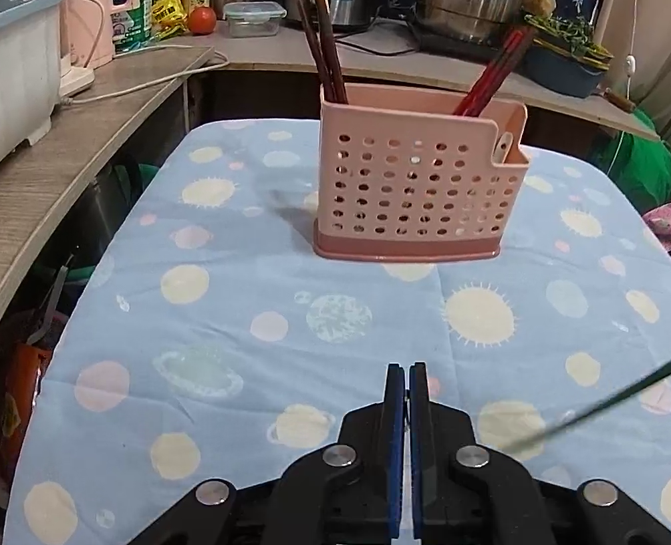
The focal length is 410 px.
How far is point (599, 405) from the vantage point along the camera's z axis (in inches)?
10.09

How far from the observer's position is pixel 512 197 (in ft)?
1.147

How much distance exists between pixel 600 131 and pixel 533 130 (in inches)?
8.58

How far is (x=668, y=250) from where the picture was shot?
2.947ft

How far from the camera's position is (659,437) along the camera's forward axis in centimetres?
23.9

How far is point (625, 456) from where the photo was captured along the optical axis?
23.2cm

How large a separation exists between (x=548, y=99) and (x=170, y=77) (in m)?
0.754

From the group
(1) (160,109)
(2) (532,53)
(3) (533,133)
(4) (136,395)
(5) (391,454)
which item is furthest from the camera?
(3) (533,133)

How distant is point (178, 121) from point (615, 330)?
822 millimetres

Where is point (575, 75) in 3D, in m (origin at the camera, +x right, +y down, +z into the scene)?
(0.549, -0.475, 0.772)

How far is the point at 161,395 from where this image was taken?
26.8cm

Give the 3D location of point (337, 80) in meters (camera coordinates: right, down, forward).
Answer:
(-0.003, -0.156, 0.310)

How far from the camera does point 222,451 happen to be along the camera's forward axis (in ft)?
0.798

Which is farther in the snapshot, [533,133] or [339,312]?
[533,133]

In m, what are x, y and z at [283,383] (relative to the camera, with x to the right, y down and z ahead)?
(-0.039, 0.078, 0.284)

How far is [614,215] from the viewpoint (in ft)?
1.567

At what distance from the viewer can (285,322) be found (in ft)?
1.061

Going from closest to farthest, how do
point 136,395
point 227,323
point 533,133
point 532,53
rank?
point 136,395
point 227,323
point 532,53
point 533,133

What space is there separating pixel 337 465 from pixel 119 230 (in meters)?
0.407

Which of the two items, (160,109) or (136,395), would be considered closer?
(136,395)

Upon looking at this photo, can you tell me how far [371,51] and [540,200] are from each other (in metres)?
0.550

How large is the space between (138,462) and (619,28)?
1526mm

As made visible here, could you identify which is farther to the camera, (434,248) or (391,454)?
(434,248)
